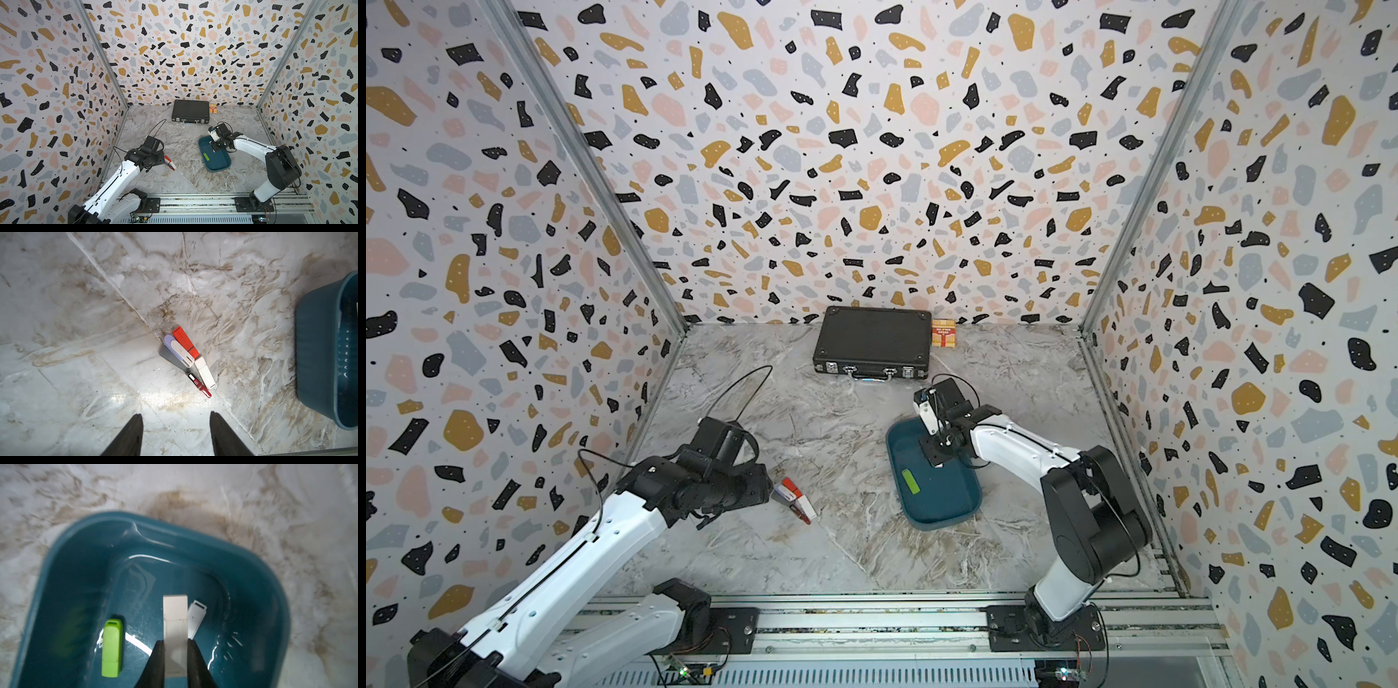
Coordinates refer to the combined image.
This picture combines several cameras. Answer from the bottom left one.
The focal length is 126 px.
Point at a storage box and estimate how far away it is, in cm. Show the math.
Location: (251, 572)
Edges: (33, 600), (287, 600)
Size in pixels = 287 - 33 = 254 px
Actual size ≈ 16.1 cm
Distance from the camera = focal length · actual size / size in pixels = 126 · 16.1 / 254 = 8.0 cm
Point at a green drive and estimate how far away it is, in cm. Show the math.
Location: (112, 646)
Edges: (102, 647), (122, 648)
Size in pixels = √((122 - 102)² + (648 - 647)²) = 20 px
Actual size ≈ 2.1 cm
Distance from the camera = focal length · actual size / size in pixels = 126 · 2.1 / 20 = 13.2 cm
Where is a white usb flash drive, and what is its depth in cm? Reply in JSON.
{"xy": [175, 615], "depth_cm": 8.8}
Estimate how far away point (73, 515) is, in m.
0.15
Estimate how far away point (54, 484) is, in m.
0.15
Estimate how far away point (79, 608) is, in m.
0.11
